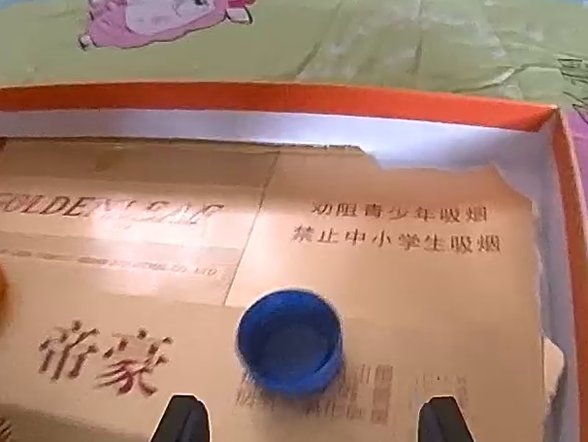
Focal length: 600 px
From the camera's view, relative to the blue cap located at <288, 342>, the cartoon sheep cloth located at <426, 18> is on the right.
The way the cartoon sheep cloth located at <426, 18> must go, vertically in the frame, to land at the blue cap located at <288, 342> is down.
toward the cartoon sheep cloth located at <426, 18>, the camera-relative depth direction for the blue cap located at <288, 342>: farther
